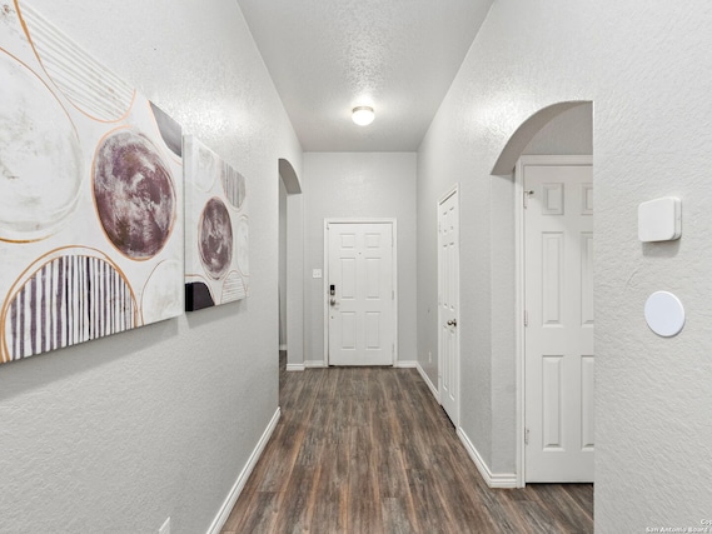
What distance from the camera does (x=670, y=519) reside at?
981mm

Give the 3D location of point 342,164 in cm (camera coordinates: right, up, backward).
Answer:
(-18, 130, -481)

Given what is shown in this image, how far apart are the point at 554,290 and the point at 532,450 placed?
37.0 inches

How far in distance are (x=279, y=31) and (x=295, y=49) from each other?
0.65 feet

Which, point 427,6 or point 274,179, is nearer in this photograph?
point 427,6

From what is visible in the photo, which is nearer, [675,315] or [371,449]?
[675,315]

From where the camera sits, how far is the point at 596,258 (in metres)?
1.29

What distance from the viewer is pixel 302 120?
3.83m

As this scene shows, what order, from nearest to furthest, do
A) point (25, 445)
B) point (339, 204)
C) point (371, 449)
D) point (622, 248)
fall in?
point (25, 445), point (622, 248), point (371, 449), point (339, 204)

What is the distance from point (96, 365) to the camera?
98 cm

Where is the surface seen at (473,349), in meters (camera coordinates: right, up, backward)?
(0.78, -0.55, -2.54)

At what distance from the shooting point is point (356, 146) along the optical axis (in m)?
4.62

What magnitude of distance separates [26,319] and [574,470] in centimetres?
267

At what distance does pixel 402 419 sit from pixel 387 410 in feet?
0.72

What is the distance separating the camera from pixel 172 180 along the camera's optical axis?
4.34 ft

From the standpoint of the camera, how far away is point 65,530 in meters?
0.88

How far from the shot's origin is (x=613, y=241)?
119 centimetres

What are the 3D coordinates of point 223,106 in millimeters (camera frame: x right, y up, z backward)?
(-672, 812, -1926)

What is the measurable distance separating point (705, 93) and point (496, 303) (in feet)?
4.88

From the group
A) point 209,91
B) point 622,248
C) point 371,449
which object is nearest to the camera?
point 622,248

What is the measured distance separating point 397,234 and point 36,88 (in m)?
4.25

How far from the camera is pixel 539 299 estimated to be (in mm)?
2212

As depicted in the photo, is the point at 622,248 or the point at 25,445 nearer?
the point at 25,445
